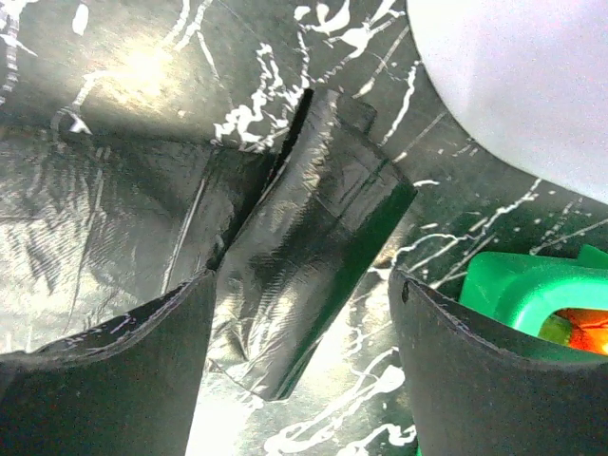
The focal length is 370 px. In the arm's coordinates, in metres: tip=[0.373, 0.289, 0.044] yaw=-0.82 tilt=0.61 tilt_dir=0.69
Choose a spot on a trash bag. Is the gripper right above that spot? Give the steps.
Trash bag: at (298, 256)
Spot straight below the gripper: (302, 272)
Gap right in the picture ~ -0.002 m
Gap up in the picture ~ 0.007 m
Picture right, in the arm's axes = (cos(yaw), sin(yaw)) = (cos(-0.82), sin(-0.82)) = (0.682, -0.731)
Picture up, in the arm's axes = (-sin(yaw), cos(yaw)) = (0.731, 0.682)
Move = gap right * picture right + gap up * picture up = -0.002 * (0.682, -0.731) + 0.007 * (0.731, 0.682) = (0.004, 0.006) m
New position = tip + move = (0.373, 0.289) + (0.004, 0.006) = (0.377, 0.295) m
Distance to move = sqrt(0.004**2 + 0.006**2) = 0.007 m
Lined up (within 0.02 m)? 0.007 < 0.02, so yes
